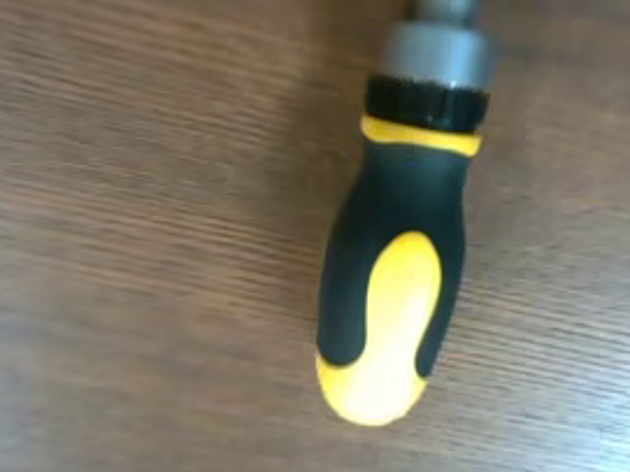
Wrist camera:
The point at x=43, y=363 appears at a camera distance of 187 mm.
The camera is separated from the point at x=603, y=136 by 171 mm.
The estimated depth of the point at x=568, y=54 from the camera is 165 mm.
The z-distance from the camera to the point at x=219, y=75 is 165 mm.
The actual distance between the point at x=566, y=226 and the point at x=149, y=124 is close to 98 mm.
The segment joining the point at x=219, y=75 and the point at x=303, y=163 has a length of 26 mm.
